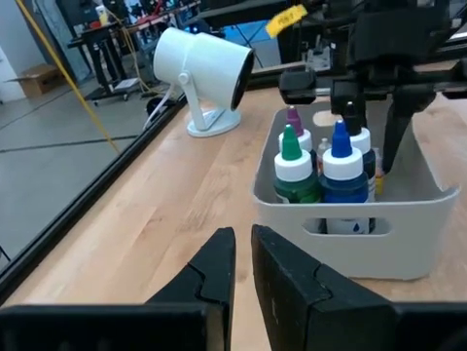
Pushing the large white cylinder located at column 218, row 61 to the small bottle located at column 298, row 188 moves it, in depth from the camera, closer
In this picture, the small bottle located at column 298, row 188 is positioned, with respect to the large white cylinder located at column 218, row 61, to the right.
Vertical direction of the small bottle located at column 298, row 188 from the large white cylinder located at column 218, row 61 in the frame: down
